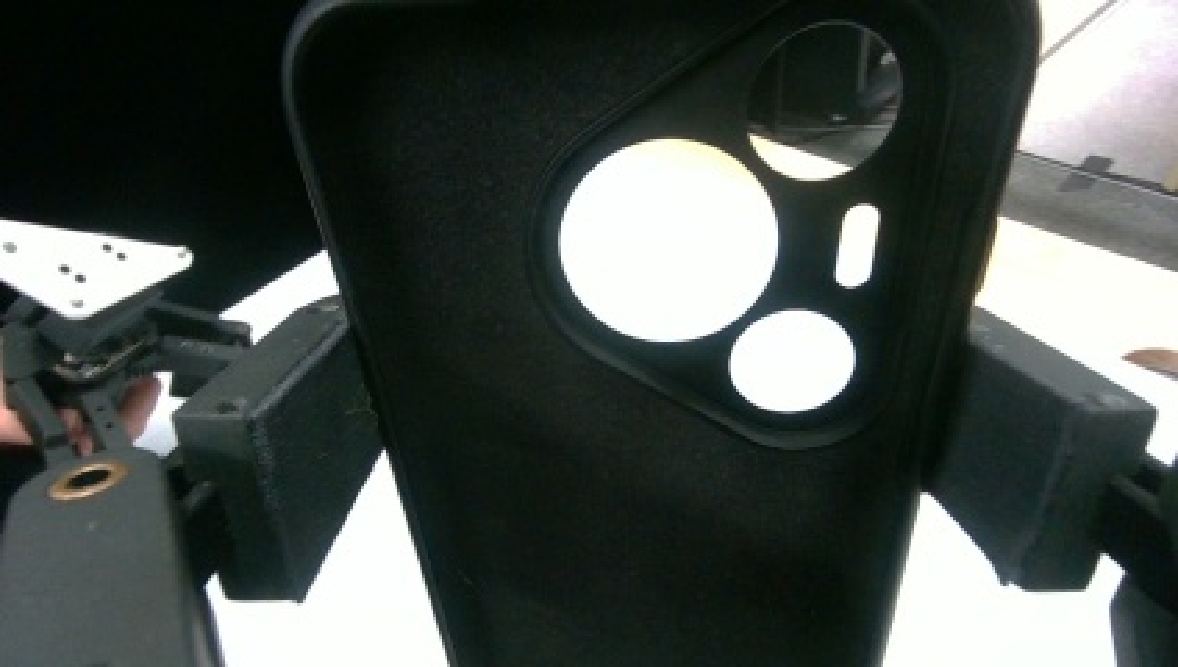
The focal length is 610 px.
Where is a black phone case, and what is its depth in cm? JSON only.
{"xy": [657, 523], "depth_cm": 8.9}
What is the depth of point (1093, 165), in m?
1.343
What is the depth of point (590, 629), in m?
0.101
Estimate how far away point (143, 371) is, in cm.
31.5
